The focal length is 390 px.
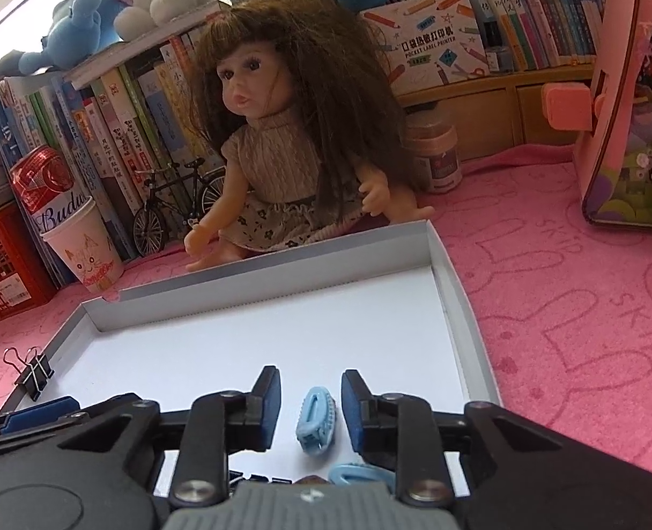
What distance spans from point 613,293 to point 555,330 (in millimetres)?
51

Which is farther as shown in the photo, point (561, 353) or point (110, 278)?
point (110, 278)

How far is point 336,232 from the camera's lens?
1.121ft

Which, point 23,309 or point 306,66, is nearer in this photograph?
point 306,66

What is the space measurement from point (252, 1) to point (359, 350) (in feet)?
0.904

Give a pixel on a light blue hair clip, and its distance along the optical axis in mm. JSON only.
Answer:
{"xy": [317, 419], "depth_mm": 171}

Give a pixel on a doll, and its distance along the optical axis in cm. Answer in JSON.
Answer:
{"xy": [286, 153], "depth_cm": 33.6}

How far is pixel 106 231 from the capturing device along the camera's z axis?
42.7cm

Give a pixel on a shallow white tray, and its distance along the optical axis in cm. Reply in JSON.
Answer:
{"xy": [463, 309], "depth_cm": 17.8}

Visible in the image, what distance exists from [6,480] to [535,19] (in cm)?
52.5

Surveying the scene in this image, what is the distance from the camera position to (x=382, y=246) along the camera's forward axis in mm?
267

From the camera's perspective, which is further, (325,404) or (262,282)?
(262,282)

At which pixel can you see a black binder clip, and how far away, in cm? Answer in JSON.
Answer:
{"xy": [31, 370], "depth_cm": 23.5}

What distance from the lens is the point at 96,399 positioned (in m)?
0.239

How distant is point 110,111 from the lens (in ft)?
1.365

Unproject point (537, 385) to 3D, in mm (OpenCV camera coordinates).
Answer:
(100, 56, 164)

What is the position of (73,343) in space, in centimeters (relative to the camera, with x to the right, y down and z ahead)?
(-21.7, 6.6, 29.1)

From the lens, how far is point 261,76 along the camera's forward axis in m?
0.292

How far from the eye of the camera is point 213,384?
0.227m

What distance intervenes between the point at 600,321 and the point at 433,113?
263mm

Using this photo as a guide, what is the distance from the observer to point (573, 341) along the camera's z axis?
0.177 meters
